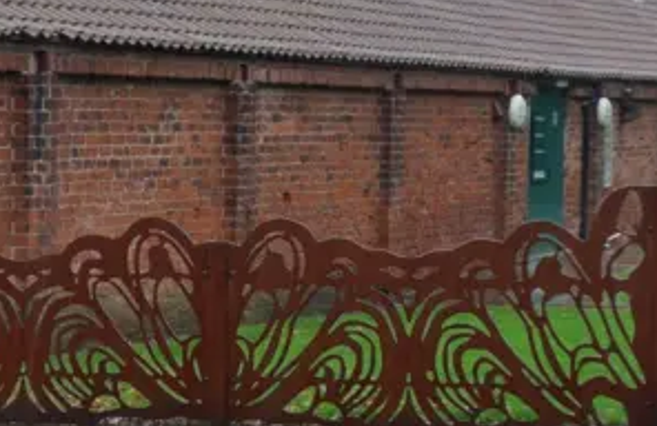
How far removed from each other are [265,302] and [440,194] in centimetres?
595

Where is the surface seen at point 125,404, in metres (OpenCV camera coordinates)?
(-1.20, 1.14, 12.81)

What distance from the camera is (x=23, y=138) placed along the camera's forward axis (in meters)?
18.1

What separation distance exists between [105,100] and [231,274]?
730 cm

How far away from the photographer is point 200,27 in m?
20.6

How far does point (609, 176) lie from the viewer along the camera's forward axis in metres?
31.3

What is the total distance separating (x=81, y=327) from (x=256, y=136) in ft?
29.9

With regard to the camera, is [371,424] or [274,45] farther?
[274,45]

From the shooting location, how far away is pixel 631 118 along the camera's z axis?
106 feet

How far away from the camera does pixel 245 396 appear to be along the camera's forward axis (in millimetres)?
12320

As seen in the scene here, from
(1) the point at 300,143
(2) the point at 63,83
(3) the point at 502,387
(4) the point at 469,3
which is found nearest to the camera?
(3) the point at 502,387

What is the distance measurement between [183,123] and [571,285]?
30.2 feet

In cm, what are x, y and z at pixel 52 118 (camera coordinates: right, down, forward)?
(-232, -79, 1813)

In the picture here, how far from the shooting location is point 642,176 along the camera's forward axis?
108 ft

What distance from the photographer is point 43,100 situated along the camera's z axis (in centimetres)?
1804

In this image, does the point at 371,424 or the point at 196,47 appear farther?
the point at 196,47

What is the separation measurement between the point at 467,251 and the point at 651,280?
1032mm

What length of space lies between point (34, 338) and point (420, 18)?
1455cm

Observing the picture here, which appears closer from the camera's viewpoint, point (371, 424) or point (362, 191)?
point (371, 424)

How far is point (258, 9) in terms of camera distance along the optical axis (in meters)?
22.6

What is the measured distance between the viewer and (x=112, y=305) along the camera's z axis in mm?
19327

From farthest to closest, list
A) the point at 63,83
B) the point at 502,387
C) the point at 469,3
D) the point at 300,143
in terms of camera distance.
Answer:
the point at 469,3 > the point at 300,143 > the point at 63,83 > the point at 502,387

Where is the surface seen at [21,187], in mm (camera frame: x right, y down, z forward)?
(-2592, -216, 18176)
